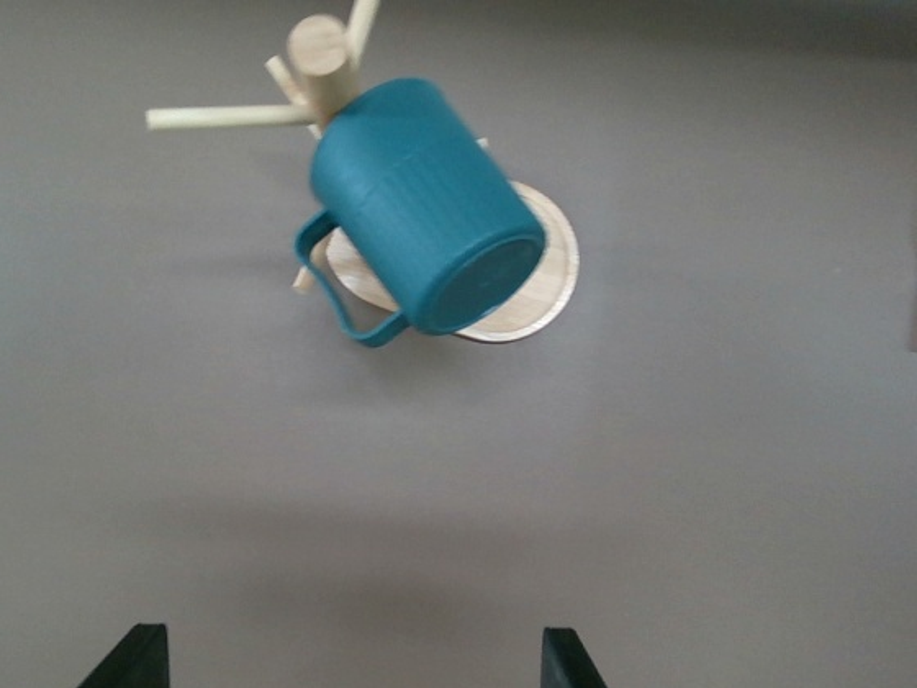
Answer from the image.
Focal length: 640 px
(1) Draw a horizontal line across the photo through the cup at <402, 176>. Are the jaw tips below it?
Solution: Yes.
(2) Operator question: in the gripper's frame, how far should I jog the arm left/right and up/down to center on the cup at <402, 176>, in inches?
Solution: Right: 0.5 inches, then up: 5.9 inches.
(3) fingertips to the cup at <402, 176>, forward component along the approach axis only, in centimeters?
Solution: 12.8 centimeters.
